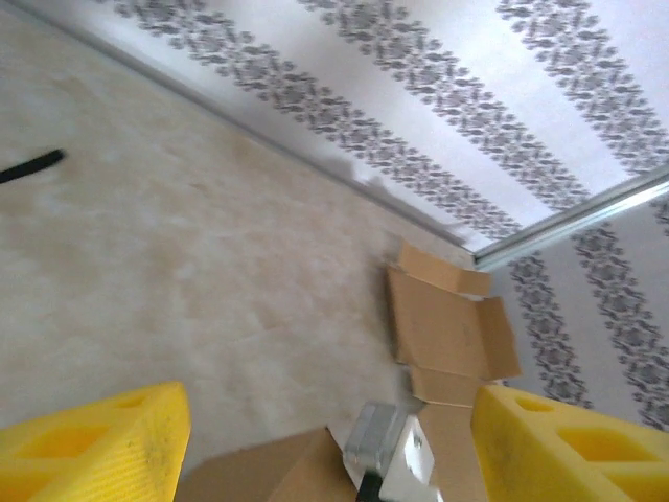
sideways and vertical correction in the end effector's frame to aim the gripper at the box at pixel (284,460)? left 2.9 cm and down 15.9 cm
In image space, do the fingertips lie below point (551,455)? nope
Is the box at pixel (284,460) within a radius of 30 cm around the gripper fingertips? yep
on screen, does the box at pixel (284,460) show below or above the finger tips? below
